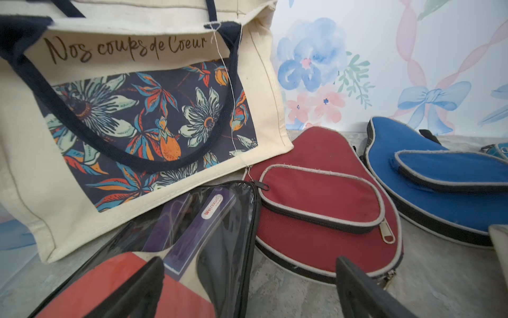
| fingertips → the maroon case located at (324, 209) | 5 inches. |
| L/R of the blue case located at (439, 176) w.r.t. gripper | Right. |
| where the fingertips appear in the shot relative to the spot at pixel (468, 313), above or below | Above. |
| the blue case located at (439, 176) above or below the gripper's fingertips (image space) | Above. |
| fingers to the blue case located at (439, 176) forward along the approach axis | 5 inches. |
